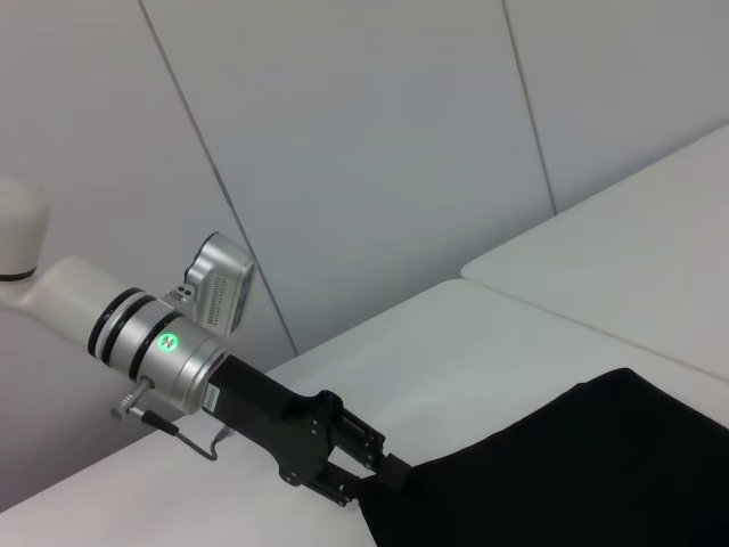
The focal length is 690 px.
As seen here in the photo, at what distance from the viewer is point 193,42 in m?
0.71

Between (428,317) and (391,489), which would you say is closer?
(391,489)

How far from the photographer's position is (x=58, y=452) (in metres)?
0.77

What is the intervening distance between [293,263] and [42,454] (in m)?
0.34

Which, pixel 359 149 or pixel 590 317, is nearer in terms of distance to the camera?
pixel 590 317

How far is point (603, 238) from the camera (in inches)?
30.94

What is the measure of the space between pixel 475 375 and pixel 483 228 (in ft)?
1.02

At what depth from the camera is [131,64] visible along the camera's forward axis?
0.70 meters

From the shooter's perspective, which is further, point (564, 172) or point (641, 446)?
point (564, 172)

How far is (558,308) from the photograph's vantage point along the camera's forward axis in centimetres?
68.0

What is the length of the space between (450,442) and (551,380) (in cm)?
10.2

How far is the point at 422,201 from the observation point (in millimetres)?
849

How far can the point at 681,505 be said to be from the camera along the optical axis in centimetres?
41.3

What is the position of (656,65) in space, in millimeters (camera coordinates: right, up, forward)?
(372, 273, 906)

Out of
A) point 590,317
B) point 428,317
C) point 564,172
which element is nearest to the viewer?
point 590,317

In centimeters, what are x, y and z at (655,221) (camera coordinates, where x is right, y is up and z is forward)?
(31.9, 6.1, 77.9)

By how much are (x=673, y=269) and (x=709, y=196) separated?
17.2 centimetres

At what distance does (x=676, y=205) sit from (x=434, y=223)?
0.912ft

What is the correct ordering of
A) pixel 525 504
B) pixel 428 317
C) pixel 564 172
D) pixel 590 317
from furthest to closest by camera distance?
pixel 564 172
pixel 428 317
pixel 590 317
pixel 525 504

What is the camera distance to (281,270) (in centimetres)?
81.5

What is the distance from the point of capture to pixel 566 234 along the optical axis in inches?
32.81

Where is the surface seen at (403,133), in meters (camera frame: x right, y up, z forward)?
(0.039, 0.168, 0.816)

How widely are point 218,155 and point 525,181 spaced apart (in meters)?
0.39
